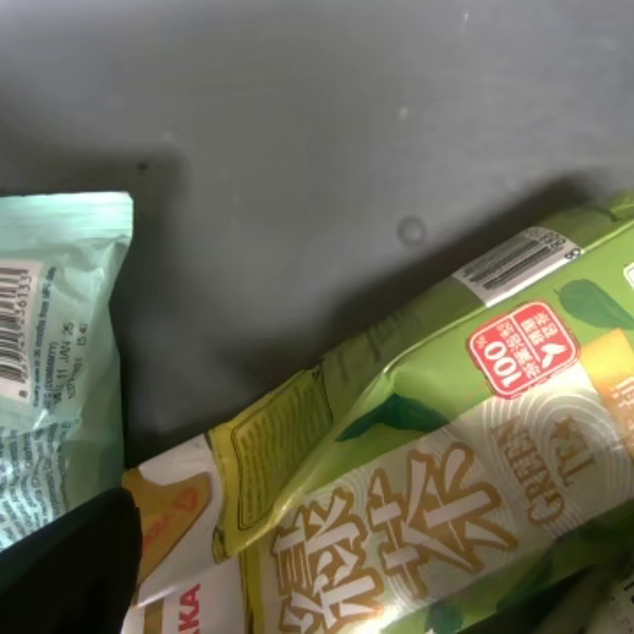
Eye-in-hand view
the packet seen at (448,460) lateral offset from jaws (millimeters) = 11 right
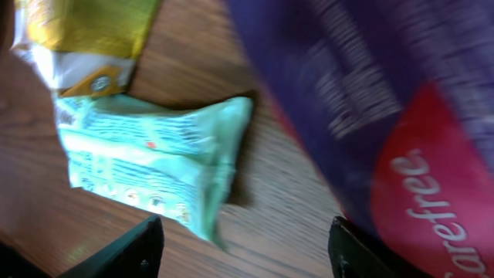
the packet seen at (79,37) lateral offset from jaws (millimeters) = 71 left
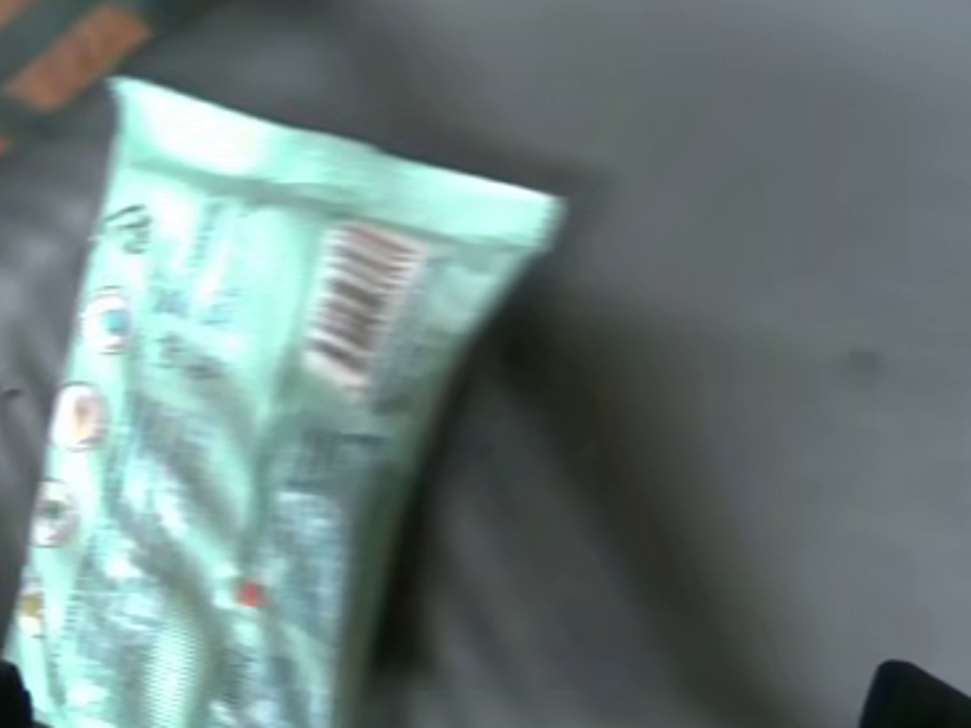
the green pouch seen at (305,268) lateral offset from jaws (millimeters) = 21 left
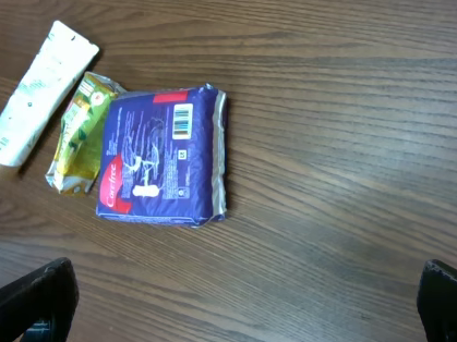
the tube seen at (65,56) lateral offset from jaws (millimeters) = 220 left
